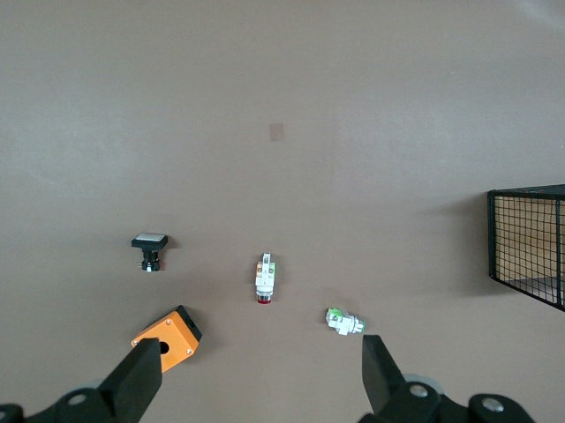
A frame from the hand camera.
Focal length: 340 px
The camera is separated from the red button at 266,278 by 56.3 cm.
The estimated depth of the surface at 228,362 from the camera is 61.5 cm.
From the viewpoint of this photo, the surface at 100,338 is 60.8 cm away.
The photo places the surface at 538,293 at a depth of 52.8 cm.
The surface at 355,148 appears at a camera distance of 57.8 cm.
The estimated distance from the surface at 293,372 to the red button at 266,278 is 19.5 cm.
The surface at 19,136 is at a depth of 56.8 cm.
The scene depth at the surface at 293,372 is 61.9 cm.
